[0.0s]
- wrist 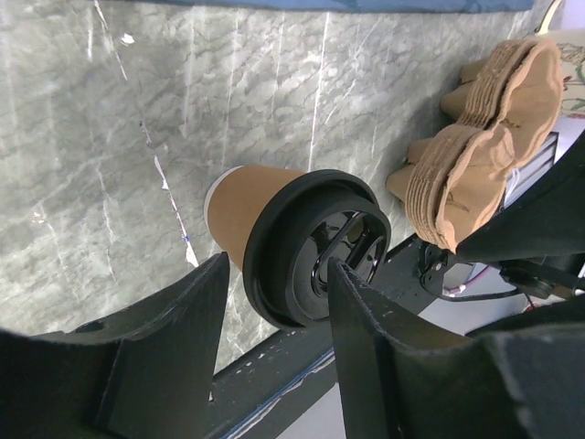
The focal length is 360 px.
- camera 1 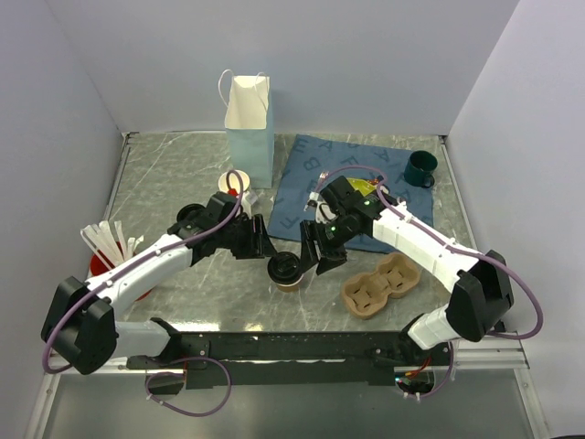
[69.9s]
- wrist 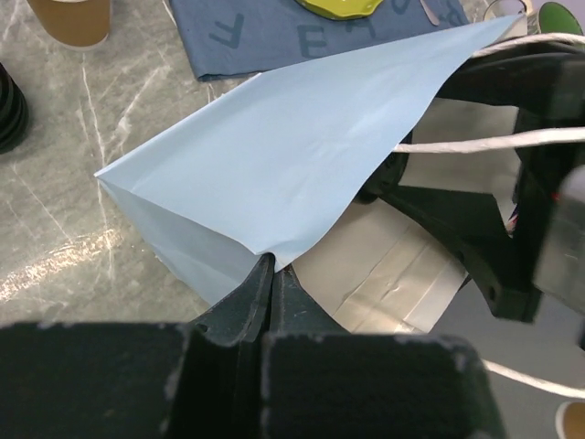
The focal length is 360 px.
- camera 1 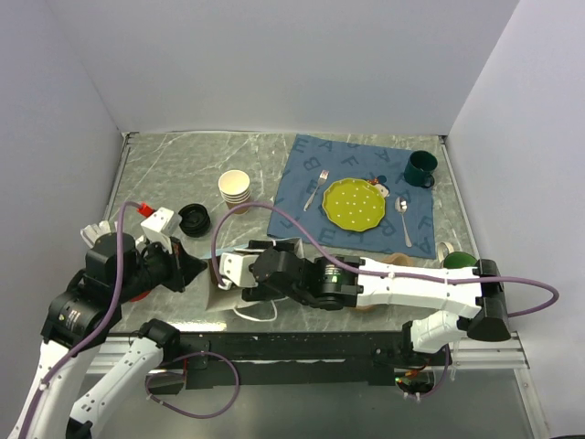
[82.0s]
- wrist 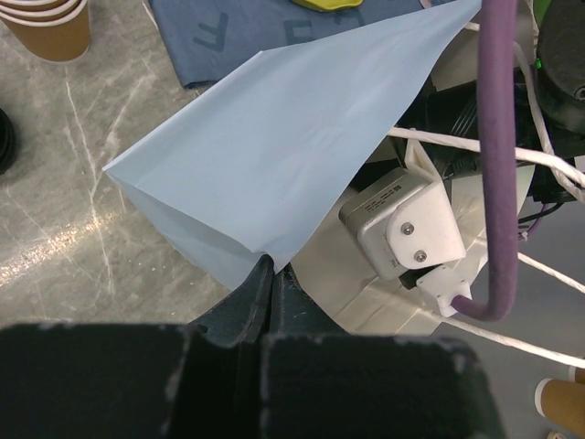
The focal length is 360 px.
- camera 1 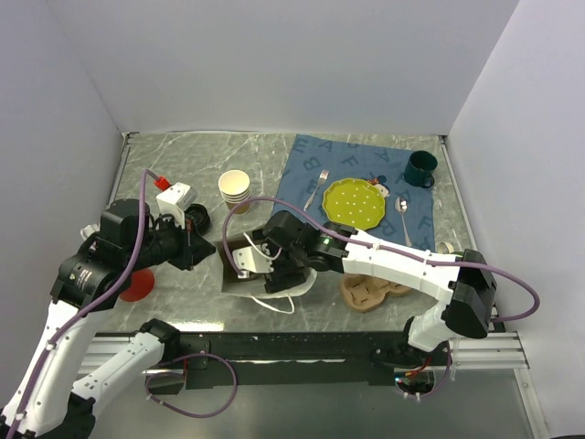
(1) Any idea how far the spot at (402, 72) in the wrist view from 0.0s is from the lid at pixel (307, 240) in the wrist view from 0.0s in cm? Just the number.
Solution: 24.3
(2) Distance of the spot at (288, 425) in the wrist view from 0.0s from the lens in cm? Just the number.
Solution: 38.4
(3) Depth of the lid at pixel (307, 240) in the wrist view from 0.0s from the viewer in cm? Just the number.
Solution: 16.2
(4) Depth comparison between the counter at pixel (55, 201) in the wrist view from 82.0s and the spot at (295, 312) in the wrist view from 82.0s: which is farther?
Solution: counter at pixel (55, 201) in the wrist view from 82.0s
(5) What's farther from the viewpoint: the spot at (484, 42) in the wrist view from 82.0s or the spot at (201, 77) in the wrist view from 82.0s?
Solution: spot at (201, 77) in the wrist view from 82.0s
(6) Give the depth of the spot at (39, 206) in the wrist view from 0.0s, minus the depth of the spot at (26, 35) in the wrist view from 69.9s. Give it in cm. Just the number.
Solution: -18.1
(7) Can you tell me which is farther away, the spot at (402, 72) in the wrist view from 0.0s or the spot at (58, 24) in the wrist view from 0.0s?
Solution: spot at (402, 72) in the wrist view from 0.0s
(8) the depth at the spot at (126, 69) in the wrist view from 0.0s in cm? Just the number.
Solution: 19.5
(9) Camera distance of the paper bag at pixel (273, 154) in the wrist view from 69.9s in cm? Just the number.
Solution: 17.5
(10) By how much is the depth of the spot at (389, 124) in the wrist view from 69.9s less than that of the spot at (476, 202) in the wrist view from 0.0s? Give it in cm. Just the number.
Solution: 21.1
